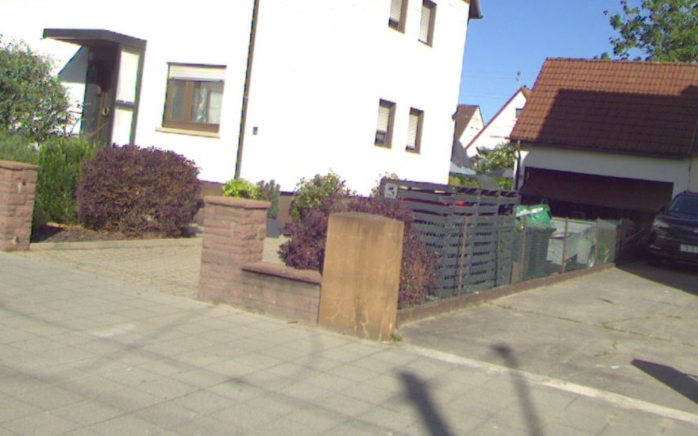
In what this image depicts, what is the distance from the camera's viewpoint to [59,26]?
1739 centimetres

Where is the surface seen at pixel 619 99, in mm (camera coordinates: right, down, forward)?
(8616, -3629, 24826)

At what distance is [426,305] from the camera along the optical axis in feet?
25.9

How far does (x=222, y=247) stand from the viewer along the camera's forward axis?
285 inches

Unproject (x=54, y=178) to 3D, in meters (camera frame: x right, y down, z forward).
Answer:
(-4.17, -0.55, 11.06)

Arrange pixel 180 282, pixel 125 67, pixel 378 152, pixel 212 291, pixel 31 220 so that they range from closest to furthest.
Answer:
pixel 212 291
pixel 180 282
pixel 31 220
pixel 125 67
pixel 378 152

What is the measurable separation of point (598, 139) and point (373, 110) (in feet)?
30.2

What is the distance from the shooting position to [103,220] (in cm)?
1109

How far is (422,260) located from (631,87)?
1969cm

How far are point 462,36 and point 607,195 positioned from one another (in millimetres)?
6650

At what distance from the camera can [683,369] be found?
22.6 feet

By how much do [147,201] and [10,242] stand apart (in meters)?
2.18

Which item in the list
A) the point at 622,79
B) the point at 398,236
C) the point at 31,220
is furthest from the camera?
the point at 622,79

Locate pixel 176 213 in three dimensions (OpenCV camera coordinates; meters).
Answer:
(-2.44, -0.07, 11.08)

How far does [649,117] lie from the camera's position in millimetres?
23830

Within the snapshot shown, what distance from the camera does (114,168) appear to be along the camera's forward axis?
1065 centimetres

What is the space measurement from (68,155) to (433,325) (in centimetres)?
637

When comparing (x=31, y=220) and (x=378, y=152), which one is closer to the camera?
(x=31, y=220)

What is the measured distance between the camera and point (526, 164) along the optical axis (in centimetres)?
2513

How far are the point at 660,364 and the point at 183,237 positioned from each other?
7116 millimetres

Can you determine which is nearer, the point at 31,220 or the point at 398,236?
the point at 398,236

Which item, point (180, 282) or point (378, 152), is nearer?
point (180, 282)

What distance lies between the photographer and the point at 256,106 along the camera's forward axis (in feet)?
47.8
